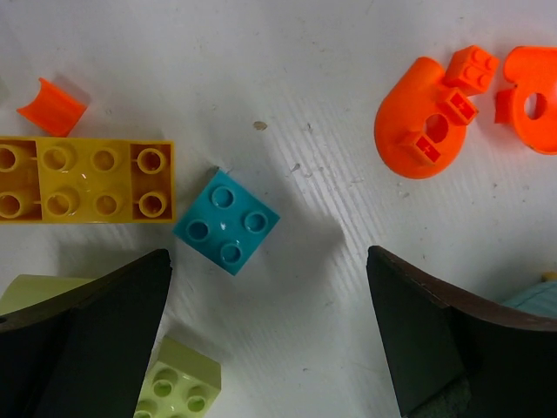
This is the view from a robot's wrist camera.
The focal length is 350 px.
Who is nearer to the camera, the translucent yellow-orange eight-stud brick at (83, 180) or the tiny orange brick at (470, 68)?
The translucent yellow-orange eight-stud brick
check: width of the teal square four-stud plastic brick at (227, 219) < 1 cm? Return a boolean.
False
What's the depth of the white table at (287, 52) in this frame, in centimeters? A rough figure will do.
~15 cm
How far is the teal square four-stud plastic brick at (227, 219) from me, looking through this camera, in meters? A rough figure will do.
~0.14 m
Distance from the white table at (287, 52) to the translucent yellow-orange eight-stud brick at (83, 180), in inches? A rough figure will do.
~4 in
